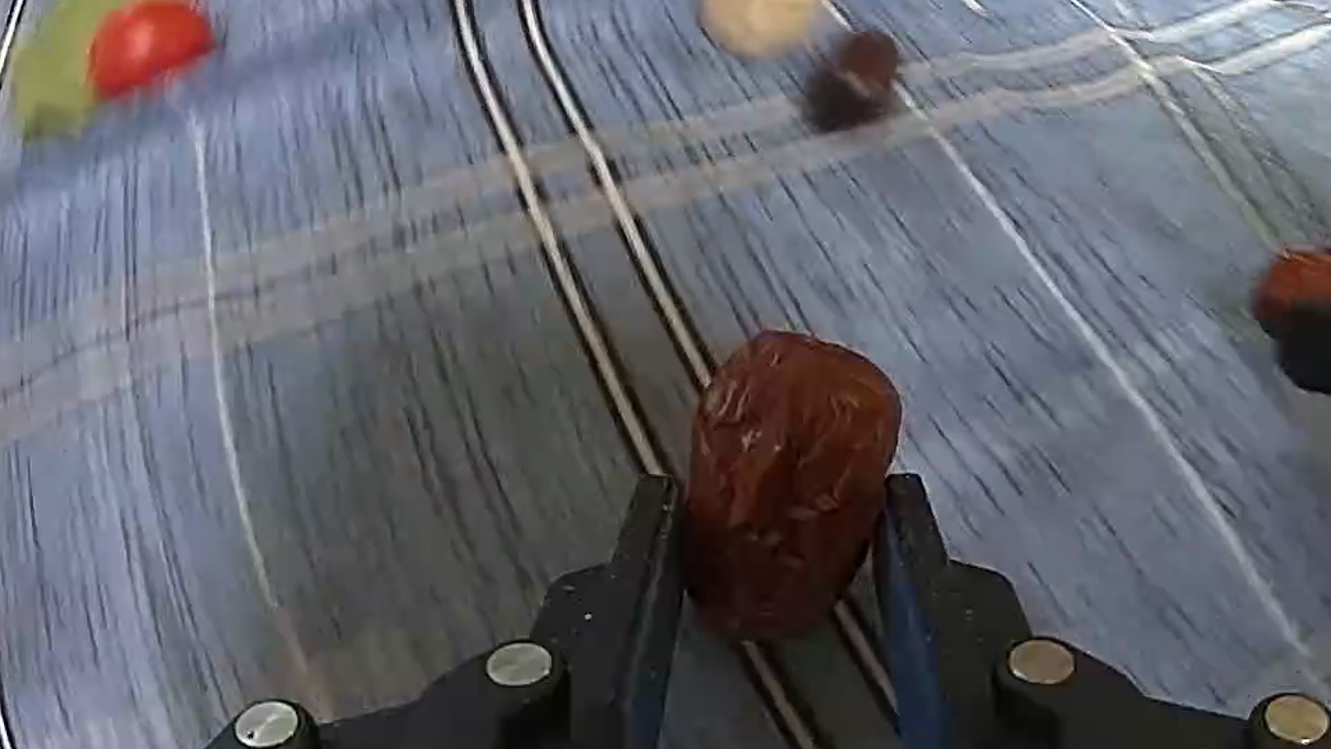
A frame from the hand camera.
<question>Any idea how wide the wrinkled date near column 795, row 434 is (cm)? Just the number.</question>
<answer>2.6</answer>
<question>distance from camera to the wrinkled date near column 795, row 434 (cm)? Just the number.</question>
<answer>10.8</answer>
